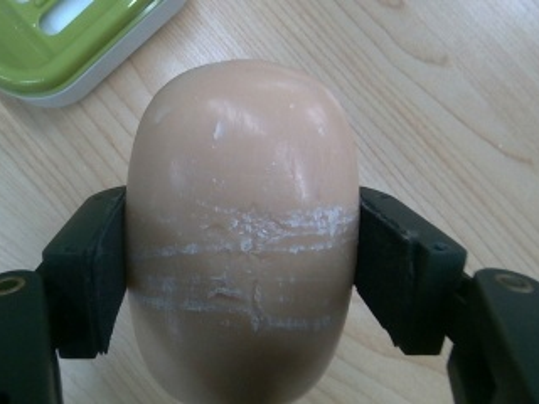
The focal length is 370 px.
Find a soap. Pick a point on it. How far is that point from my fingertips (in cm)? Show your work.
Where the fingertips would meet: pixel (245, 223), depth ≈ 11.2 cm
Soap: pixel (243, 184), depth ≈ 7.8 cm
Forward = object depth − fingertip depth = 7.8 − 11.2 = -3.4 cm
Right of the fingertips ≈ -0.3 cm
Down from the fingertips ≈ -1.0 cm
Distance = √(forward² + right² + down²) = √((-3.4)² + (-0.3)² + (-1.0)²) = 3.6 cm
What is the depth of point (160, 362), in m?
0.089
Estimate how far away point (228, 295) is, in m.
0.080
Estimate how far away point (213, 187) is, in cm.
7.8
